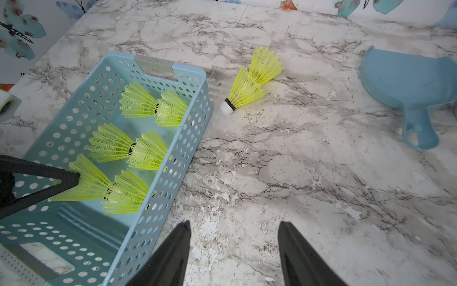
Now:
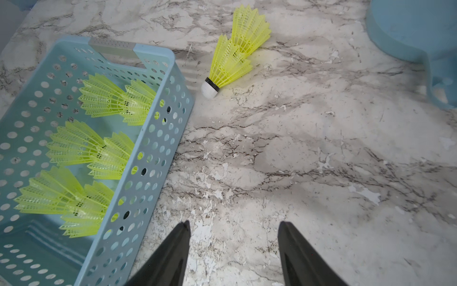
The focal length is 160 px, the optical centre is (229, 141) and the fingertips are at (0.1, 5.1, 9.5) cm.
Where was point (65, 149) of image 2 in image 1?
[102, 144]
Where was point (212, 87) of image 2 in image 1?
[229, 106]
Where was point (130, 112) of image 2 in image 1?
[162, 114]
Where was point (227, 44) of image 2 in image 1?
[247, 75]
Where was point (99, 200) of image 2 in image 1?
[128, 189]
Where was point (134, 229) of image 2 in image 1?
[157, 220]
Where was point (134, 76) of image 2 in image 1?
[164, 86]
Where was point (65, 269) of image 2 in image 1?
[93, 245]
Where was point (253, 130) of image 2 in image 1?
[260, 146]
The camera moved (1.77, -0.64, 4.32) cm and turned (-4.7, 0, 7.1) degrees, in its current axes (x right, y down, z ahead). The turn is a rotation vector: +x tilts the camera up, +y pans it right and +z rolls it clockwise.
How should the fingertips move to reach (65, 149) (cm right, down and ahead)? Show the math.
Same point in image 1: (102, 144)
Lens distortion: small
Without the rotation = (102, 144) rotated by (4.7, 0, -7.1) degrees = (103, 147)
Parallax in x = 103 − 65 = 38 px
Pixels from centre = 103 − 229 = -126 px
Depth = (focal length × move right − pixels from centre × move ahead) ÷ parallax = (160 × 1.77 − (-126) × 4.32) ÷ 38 = (283.2 − (-544.32)) ÷ 38 = 827.52 ÷ 38 = 21.8 cm
Right of the camera = (x − centre x) × depth ÷ focal length = (65 − 229) × 21.8 ÷ 160 = -22.3 cm
Down from the camera = (y − centre y) × depth ÷ focal length = (149 − 141) × 21.8 ÷ 160 = 1.1 cm
Offset = (right, down, depth) − fingertips = (-22.3, 1.1, 21.8) − (0.1, 5.1, 9.5) = (-22.4, -4.0, 12.3) cm
Between the fingers? no
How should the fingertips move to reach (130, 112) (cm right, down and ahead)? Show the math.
Same point in image 1: (162, 114)
Lens distortion: small
Without the rotation = (162, 114) rotated by (4.7, 0, -7.1) degrees = (157, 109)
Parallax in x = 157 − 130 = 27 px
Pixels from centre = 157 − 229 = -72 px
Depth = (focal length × move right − pixels from centre × move ahead) ÷ parallax = (160 × 1.77 − (-72) × 4.32) ÷ 27 = (283.2 − (-311.04)) ÷ 27 = 594.24 ÷ 27 = 22.0 cm
Right of the camera ≈ -13.6 cm
Down from the camera ≈ -3.8 cm
Offset = (right, down, depth) − fingertips = (-13.6, -3.8, 22.0) − (0.1, 5.1, 9.5) = (-13.7, -8.9, 12.5) cm
Between the fingers? no
